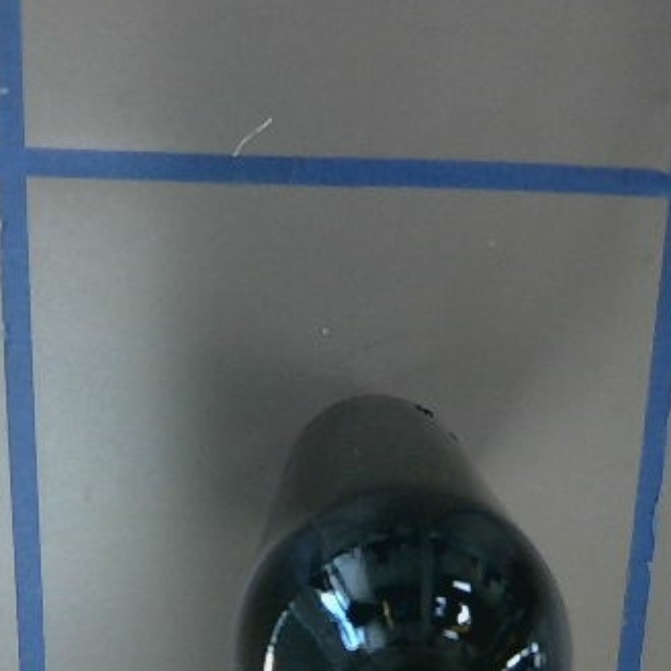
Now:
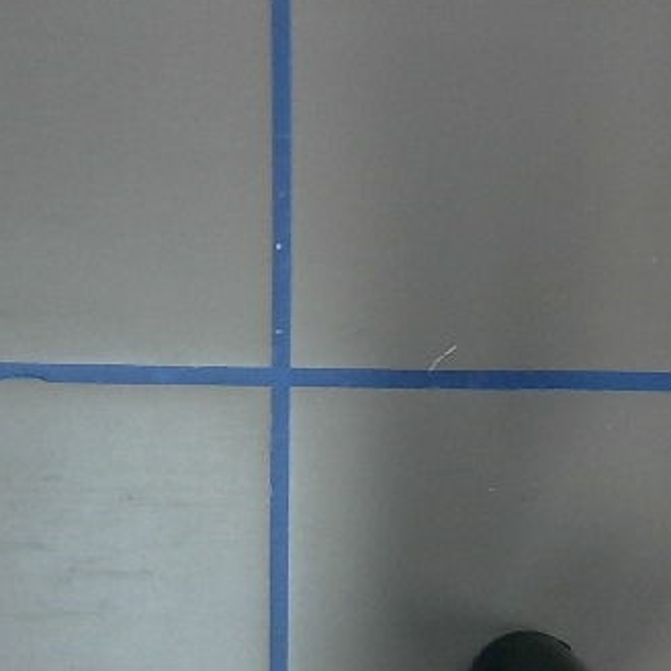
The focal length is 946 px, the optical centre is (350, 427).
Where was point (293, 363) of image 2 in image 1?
[29, 139]
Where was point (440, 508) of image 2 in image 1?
[253, 358]
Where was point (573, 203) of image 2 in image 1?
out of view
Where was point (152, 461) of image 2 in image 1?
out of view
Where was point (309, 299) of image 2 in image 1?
[50, 38]
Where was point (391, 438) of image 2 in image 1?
[180, 256]
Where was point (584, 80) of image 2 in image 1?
out of view
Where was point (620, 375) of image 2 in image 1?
[510, 168]
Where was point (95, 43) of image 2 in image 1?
out of view
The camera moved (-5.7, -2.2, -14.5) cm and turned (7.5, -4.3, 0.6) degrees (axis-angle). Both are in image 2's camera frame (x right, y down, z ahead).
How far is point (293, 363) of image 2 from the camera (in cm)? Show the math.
In image 1: (29, 139)
Lens distortion: small
With the camera's turn undone = (29, 139) rotated by (-7.5, 4.3, -0.6) degrees = (112, 277)
Shift in x = 112 - 293 = -181 px
Pixels from centre = 112 - 350 = -238 px
Depth = (focal length * move right - pixels from centre * move ahead) / shift = (946 * (-5.7) - (-238) * (-14.5)) / (-181) = (-5392.2 - 3451) / (-181) = -8843.2 / (-181) = 48.9 cm
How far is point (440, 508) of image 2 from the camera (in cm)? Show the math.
In image 1: (253, 358)
Lens distortion: small
With the camera's turn undone = (253, 358) rotated by (-7.5, 4.3, -0.6) degrees = (324, 483)
Shift in x = 324 - 440 = -116 px
Pixels from centre = 324 - 350 = -26 px
Depth = (focal length * move right - pixels from centre * move ahead) / shift = (946 * (-5.7) - (-26) * (-14.5)) / (-116) = (-5392.2 - 377) / (-116) = -5769.2 / (-116) = 49.7 cm
